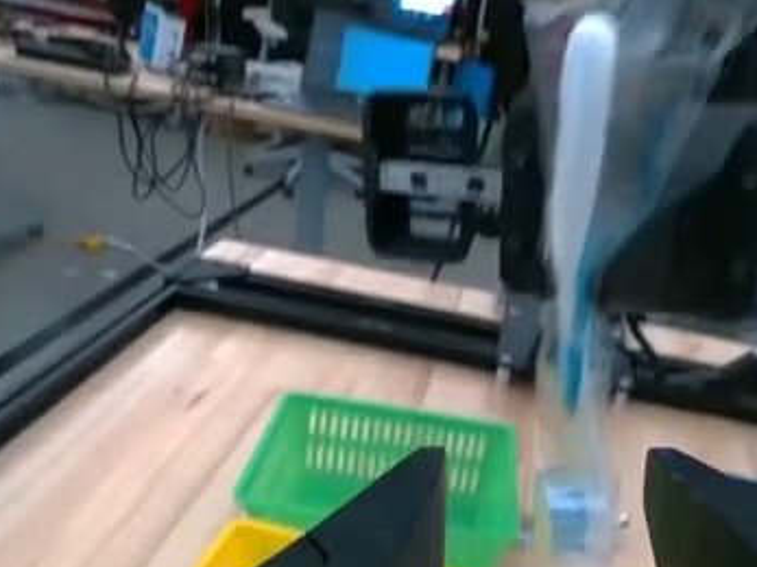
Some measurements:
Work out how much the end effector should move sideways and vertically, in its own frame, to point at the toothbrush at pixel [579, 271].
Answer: 0.9 cm to the right, then 2.2 cm up
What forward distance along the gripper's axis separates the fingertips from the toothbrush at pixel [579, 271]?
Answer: Approximately 5.0 cm
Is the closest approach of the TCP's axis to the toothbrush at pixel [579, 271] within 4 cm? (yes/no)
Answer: Yes
